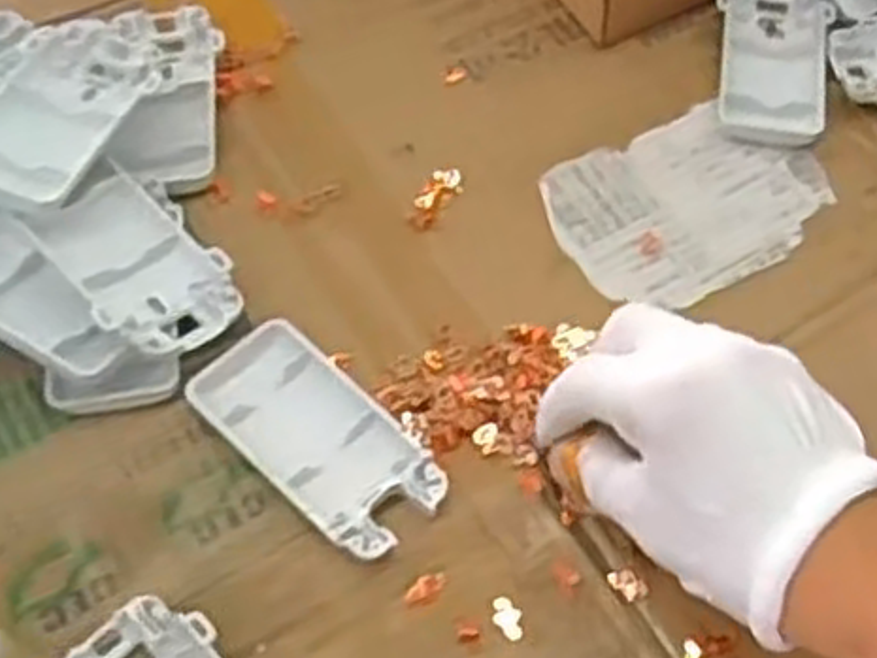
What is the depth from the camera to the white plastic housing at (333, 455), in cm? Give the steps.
Edge pixels: (208, 364), (396, 546)
True size parallel to the image plane ≈ 9.4 cm
Size in the image = sqrt((396 - 208)^2 + (546 - 364)^2) = 262 px
Focal length ≈ 1280 px
Depth = focal length * true size / size in the image = 1280 * 9.4 / 262 = 45.9 cm
